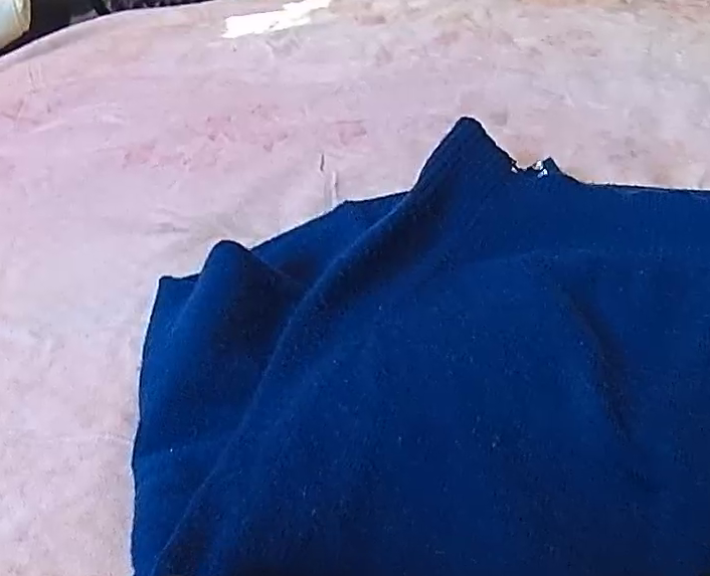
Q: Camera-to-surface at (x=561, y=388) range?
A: Roughly 19.6 cm.
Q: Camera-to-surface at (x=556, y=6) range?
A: Roughly 62.4 cm.
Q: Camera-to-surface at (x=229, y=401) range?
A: Roughly 21.9 cm.
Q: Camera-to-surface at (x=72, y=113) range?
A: Roughly 50.8 cm.
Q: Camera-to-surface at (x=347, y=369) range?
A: Roughly 20.9 cm.
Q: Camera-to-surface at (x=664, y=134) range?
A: Roughly 37.6 cm.
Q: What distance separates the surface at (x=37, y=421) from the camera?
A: Roughly 24.3 cm.
